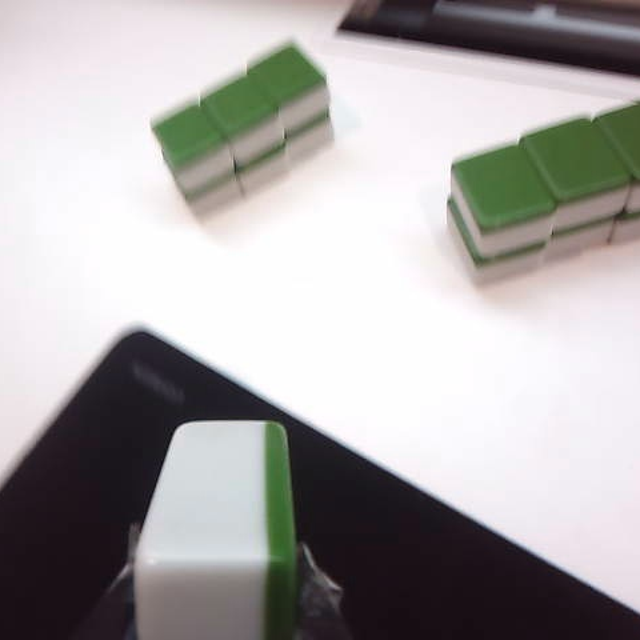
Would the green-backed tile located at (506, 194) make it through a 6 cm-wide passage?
Yes

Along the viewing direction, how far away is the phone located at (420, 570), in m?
0.236 m

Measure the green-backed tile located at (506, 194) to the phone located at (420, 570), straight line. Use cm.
16.1 cm

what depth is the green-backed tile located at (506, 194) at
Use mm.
266 mm

